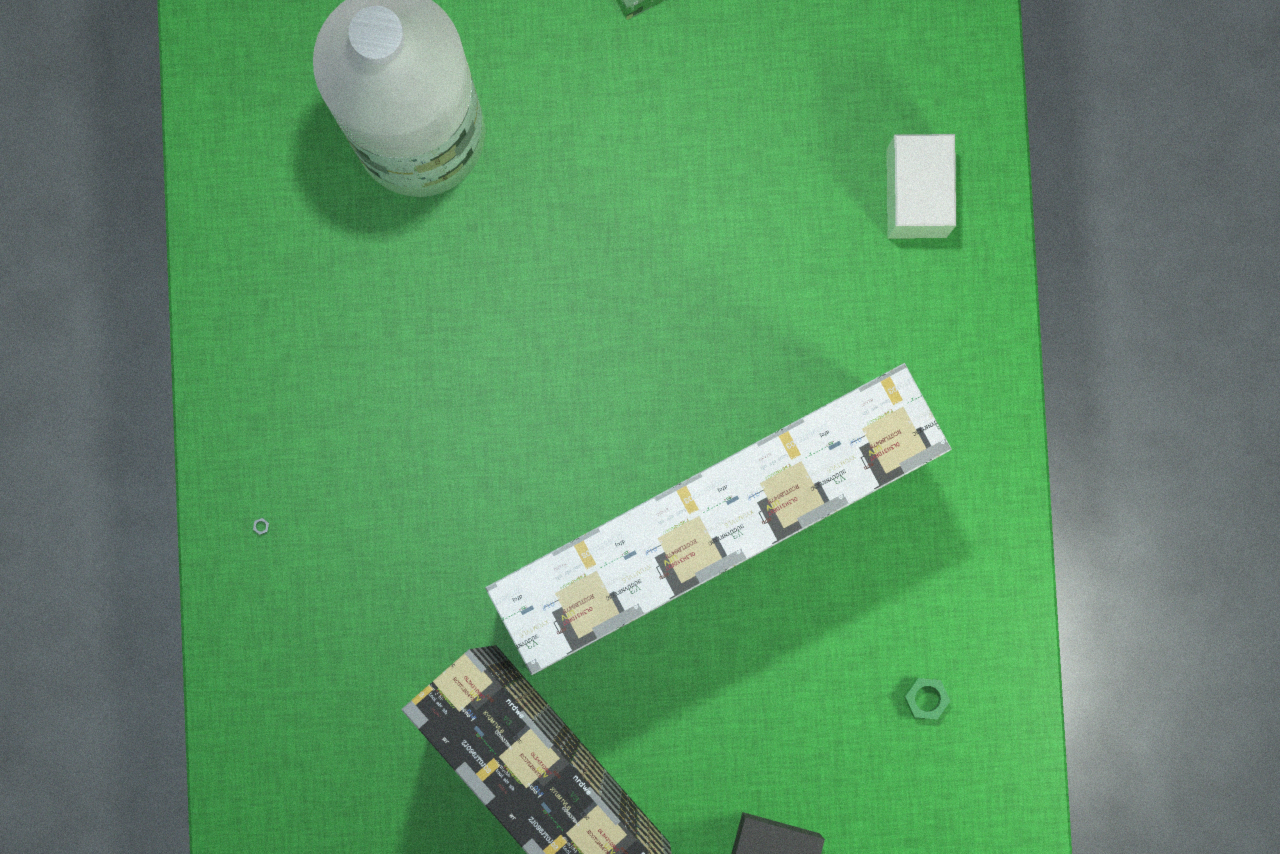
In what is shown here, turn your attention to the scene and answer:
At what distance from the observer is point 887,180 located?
6.030 feet

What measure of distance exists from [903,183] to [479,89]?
29.3 centimetres

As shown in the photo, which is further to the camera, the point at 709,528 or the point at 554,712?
the point at 554,712

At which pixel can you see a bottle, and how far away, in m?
[401,93], 1.581 m

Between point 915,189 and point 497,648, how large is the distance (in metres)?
0.403

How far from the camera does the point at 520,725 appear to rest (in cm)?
152.6

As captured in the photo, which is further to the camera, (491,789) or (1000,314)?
(1000,314)

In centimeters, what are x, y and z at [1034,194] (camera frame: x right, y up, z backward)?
(38.6, 22.8, -270.5)

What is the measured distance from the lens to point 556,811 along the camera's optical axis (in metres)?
1.523

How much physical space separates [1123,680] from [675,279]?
100.5cm

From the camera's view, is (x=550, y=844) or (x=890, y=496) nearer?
(x=550, y=844)

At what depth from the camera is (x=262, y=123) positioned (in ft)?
6.056

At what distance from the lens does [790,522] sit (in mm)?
1628

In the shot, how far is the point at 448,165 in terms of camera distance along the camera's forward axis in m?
1.763

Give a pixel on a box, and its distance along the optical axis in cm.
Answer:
(718,519), 162.8 cm

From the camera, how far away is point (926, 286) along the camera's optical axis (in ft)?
6.032

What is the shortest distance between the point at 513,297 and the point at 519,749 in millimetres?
410

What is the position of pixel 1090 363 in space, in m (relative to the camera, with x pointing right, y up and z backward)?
(0.439, 0.062, -2.694)

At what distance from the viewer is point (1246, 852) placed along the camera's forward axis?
8.728 ft
